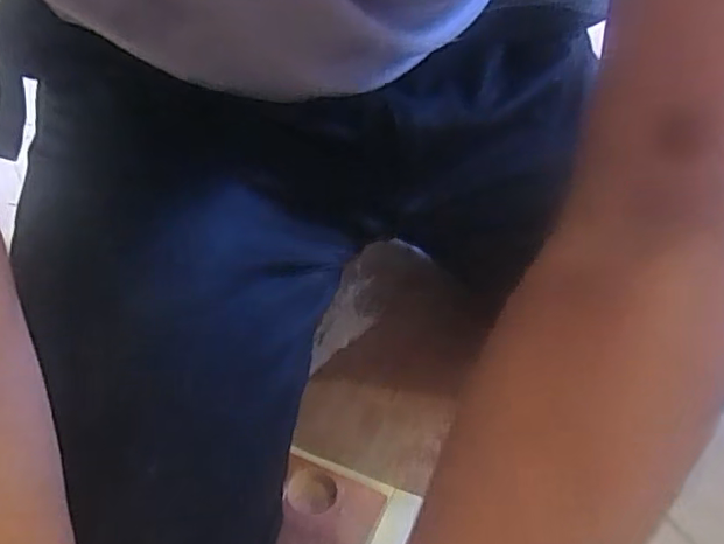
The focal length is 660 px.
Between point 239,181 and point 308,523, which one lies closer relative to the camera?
point 239,181

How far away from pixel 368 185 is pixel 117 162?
5.91 inches

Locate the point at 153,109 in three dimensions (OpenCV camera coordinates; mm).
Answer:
(-116, -88, 364)

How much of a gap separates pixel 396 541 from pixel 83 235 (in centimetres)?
30.0

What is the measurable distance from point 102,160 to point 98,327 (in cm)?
9.3

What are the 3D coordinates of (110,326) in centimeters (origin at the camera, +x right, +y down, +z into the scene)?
(-12.6, 2.8, 32.1)

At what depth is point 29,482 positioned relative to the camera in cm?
25.3

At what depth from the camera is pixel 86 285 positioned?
32.4 cm

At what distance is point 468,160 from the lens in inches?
16.94

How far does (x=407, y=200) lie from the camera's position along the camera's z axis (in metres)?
0.429

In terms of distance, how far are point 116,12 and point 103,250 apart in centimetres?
13.0

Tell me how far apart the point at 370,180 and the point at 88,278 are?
0.586 feet

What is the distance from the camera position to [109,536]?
29.4 centimetres

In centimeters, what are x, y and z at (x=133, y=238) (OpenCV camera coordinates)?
(-12.0, -1.6, 34.0)

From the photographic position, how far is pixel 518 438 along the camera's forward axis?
22.4cm

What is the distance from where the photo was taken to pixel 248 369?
1.184ft

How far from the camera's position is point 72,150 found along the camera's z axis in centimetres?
34.9

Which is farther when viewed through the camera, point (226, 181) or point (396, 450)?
point (396, 450)

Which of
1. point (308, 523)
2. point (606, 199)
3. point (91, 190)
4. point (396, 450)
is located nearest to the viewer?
point (606, 199)

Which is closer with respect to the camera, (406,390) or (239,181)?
(239,181)

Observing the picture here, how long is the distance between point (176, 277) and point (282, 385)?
91mm

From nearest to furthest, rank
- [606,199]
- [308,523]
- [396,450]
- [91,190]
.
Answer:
[606,199] → [91,190] → [308,523] → [396,450]

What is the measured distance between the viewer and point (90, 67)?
362mm
